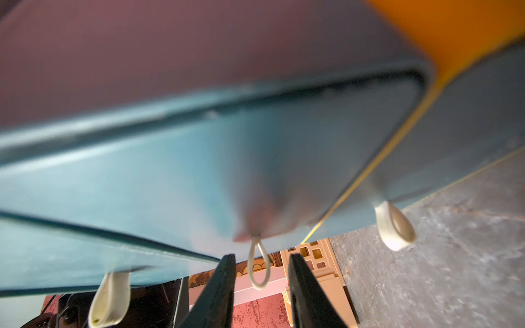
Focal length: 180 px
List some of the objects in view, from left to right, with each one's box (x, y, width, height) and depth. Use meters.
- black plastic object: [38, 277, 151, 51], 0.196 m
- beige wooden furniture: [281, 238, 76, 90], 0.319 m

